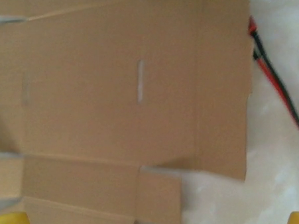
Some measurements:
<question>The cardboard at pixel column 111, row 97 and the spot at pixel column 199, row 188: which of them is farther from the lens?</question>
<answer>The cardboard at pixel column 111, row 97</answer>
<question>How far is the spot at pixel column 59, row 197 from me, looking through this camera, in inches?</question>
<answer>10.7 in</answer>
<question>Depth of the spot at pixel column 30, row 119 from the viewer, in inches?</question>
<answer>11.6 in</answer>
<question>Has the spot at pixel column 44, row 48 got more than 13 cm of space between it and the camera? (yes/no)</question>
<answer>Yes</answer>
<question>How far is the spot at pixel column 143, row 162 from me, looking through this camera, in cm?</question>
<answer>23.1 cm</answer>
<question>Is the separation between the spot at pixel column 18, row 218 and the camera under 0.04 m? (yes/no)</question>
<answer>No</answer>
